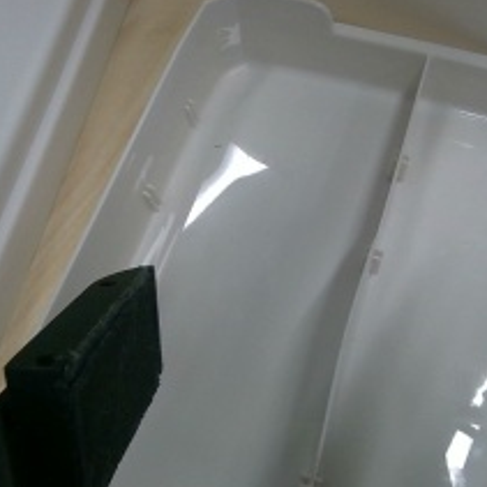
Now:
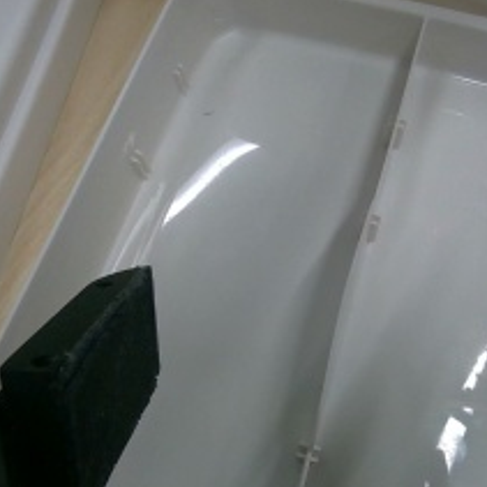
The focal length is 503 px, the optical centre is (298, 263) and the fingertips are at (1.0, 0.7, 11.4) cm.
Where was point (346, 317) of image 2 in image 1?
[350, 344]
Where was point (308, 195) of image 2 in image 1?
[313, 225]
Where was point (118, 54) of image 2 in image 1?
[132, 88]
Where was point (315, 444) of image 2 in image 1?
[316, 474]
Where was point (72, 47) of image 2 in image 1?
[88, 82]
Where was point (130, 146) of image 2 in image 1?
[142, 180]
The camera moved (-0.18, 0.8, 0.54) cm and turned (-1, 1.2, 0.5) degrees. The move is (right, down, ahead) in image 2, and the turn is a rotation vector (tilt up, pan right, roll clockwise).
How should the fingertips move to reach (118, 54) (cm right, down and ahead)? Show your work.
In image 1: (132, 88)
Lens distortion: small
Corrected for the turn = (132, 88) rotated by (1, -1.2, -0.5) degrees = (118, 78)
Disparity in y = 78 - 54 = 24 px
Pixels from centre = 78 - 263 = -185 px
Depth = (focal length × move down - pixels from centre × move ahead) / disparity = (503 × 0.8 - (-185) × 0.54) / 24 = (402.4 - (-99.9)) / 24 = 502.3 / 24 = 20.9 cm
Right of the camera = (x - centre x) × depth / focal length = (118 - 298) × 20.9 / 503 = -7.5 cm
Down from the camera = (y - centre y) × depth / focal length = (54 - 263) × 20.9 / 503 = -8.7 cm
From the fingertips = (right, down, depth) - fingertips = (-7.5, -8.7, 20.9) - (1.0, 0.7, 11.4) = (-8.5, -9.4, 9.5) cm
Would closing now pinch that exact spot? no
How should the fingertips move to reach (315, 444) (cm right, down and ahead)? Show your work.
In image 1: (316, 474)
Lens distortion: small
Corrected for the turn = (316, 474) rotated by (1, -1.2, -0.5) degrees = (307, 464)
Disparity in y = 464 - 444 = 20 px
Pixels from centre = 464 - 263 = 201 px
Depth = (focal length × move down - pixels from centre × move ahead) / disparity = (503 × 0.8 - 201 × 0.54) / 20 = (402.4 - 108.54) / 20 = 293.86 / 20 = 14.7 cm
Right of the camera = (x - centre x) × depth / focal length = (315 - 298) × 14.7 / 503 = 0.5 cm
Down from the camera = (y - centre y) × depth / focal length = (444 - 263) × 14.7 / 503 = 5.3 cm
From the fingertips = (right, down, depth) - fingertips = (0.5, 5.3, 14.7) - (1.0, 0.7, 11.4) = (-0.5, 4.6, 3.3) cm
Would closing now pinch that exact spot? no
